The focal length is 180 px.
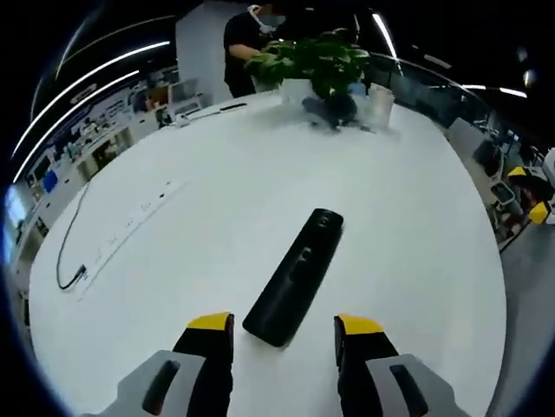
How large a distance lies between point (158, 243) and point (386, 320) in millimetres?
277

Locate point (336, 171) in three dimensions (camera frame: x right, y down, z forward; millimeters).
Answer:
(81, -89, 291)

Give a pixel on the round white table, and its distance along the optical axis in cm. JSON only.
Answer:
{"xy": [416, 226], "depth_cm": 21.1}

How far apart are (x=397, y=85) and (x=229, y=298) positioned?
19.892ft

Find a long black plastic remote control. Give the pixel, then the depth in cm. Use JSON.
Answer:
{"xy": [295, 275], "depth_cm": 16.0}

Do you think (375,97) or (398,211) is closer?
(398,211)

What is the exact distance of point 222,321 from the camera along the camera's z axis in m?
0.087

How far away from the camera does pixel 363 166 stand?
30.6 centimetres

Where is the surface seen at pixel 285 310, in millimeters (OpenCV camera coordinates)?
(-1, 70, 139)

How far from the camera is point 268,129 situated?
426 mm

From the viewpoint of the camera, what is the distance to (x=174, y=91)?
145.2 cm

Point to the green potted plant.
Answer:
(316, 61)

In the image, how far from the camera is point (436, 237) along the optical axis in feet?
0.643

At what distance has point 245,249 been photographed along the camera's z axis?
0.193 meters

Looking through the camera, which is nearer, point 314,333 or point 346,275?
point 314,333

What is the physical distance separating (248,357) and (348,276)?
0.120 m

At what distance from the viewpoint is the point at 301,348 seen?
0.127 meters

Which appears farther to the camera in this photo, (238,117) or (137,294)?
(238,117)

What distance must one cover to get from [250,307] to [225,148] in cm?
33.7

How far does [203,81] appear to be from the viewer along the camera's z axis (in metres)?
1.791
